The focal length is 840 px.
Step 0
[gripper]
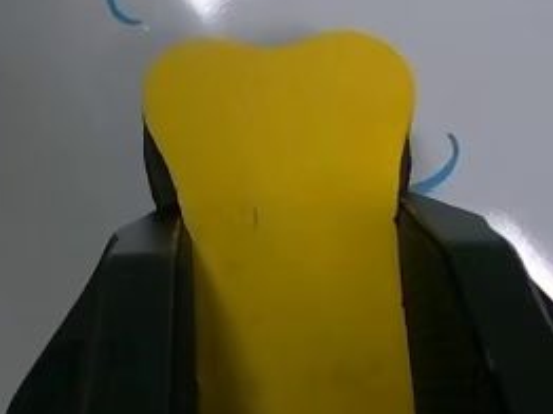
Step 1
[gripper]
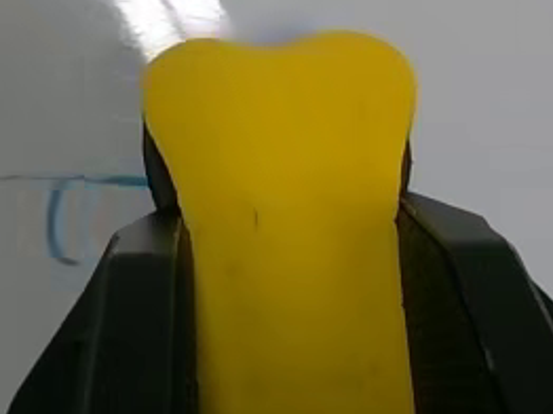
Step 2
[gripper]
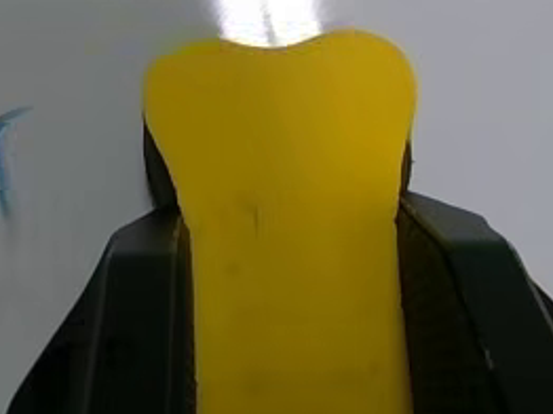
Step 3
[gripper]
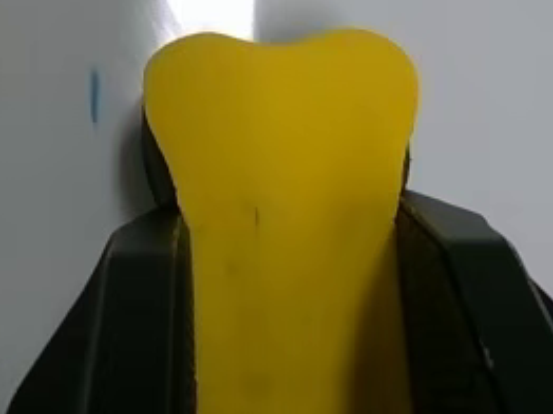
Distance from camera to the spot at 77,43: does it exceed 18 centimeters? Nope
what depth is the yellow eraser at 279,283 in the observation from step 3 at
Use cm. 9.2
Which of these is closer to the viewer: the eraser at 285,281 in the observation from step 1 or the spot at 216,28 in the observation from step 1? eraser at 285,281 in the observation from step 1
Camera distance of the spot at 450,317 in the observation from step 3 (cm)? 7.8
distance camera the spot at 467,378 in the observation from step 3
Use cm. 7.3
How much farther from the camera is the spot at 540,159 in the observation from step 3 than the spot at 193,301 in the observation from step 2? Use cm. 4.7
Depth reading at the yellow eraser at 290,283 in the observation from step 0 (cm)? 9.2
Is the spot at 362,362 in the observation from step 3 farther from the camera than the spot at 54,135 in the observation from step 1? Nope
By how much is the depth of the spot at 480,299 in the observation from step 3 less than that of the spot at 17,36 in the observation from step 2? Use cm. 4.8
